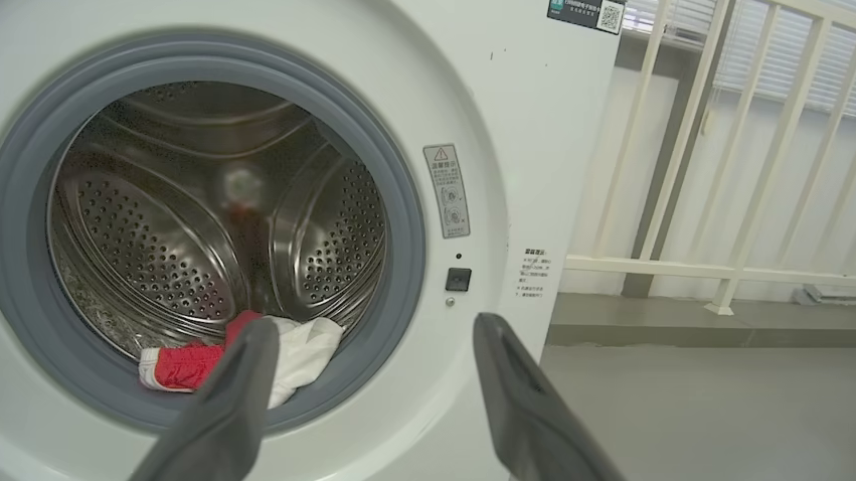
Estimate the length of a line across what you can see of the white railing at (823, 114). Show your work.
Actual size ≈ 92.8 cm
Opposite edges: (775, 281), (853, 12)
Size in the image = sqrt((853 - 775)^2 + (281 - 12)^2) = 280 px
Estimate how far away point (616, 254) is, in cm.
180.0
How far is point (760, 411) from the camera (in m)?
1.294
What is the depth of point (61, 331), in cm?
39.9
